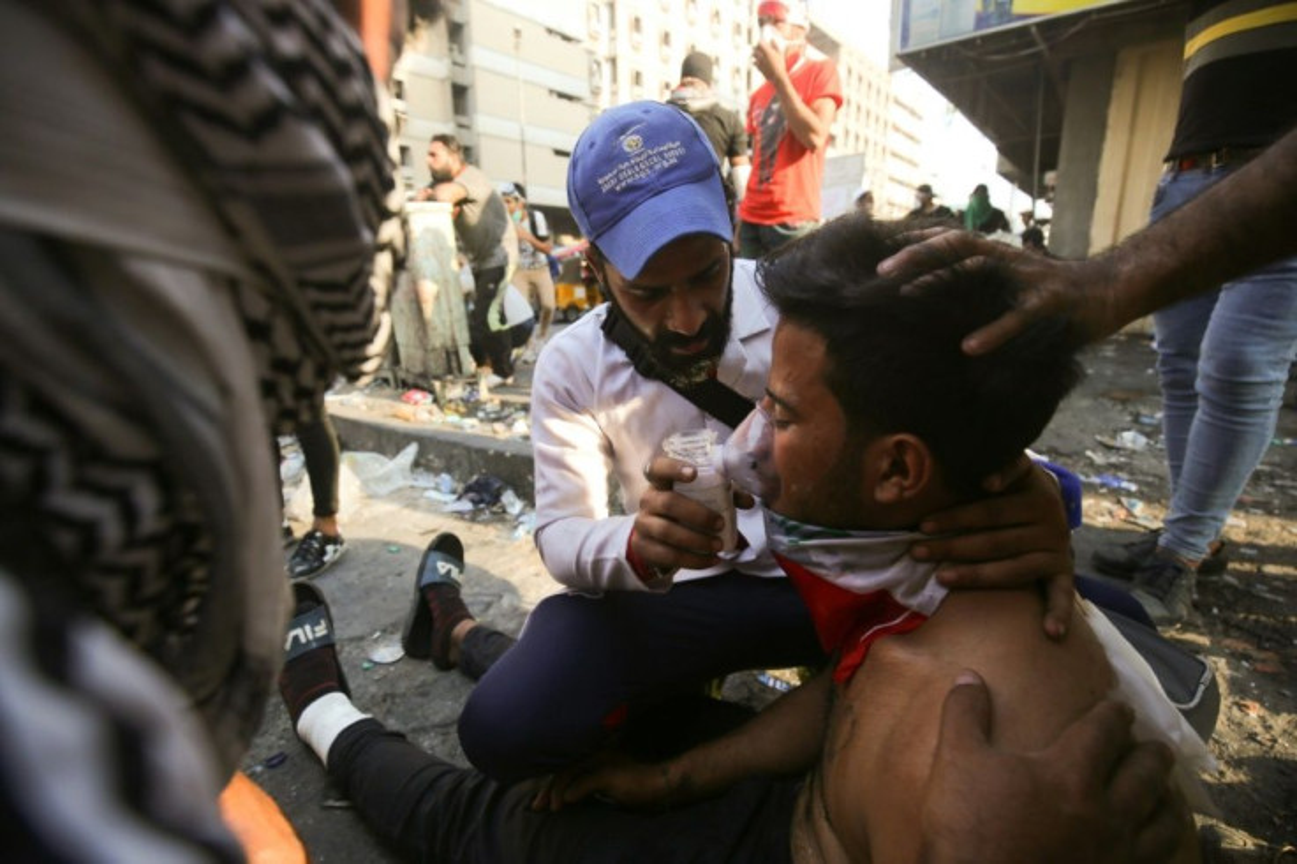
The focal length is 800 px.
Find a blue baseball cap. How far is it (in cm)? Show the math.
Pixel: (645, 184)
Edge pixels: (607, 111), (675, 238)
Size in pixels = √((675 − 607)² + (238 − 111)²) = 144 px
True size ≈ 19.7 cm
Depth = focal length × true size / size in pixels = 800 × 19.7 / 144 = 109.4 cm
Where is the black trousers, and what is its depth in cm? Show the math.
Pixel: (624, 667)
Edge pixels: (459, 727), (800, 600)
Size in pixels = √((800 − 459)² + (727 − 600)²) = 364 px
True size ≈ 49.0 cm
Depth = focal length × true size / size in pixels = 800 × 49.0 / 364 = 107.7 cm
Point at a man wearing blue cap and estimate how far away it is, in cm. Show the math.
Pixel: (621, 431)
Edge pixels: (626, 732), (695, 124)
Size in pixels = √((695 − 626)² + (732 − 124)²) = 612 px
True size ≈ 83.6 cm
Depth = focal length × true size / size in pixels = 800 × 83.6 / 612 = 109.3 cm
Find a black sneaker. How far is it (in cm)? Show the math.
Pixel: (1146, 552)
Edge pixels: (1089, 558), (1229, 558)
Size in pixels = 1229 − 1089 = 140 px
True size ≈ 25.9 cm
Depth = focal length × true size / size in pixels = 800 × 25.9 / 140 = 148.0 cm
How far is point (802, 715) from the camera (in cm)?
98.8
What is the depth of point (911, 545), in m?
0.81
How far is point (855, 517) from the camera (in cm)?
83.1
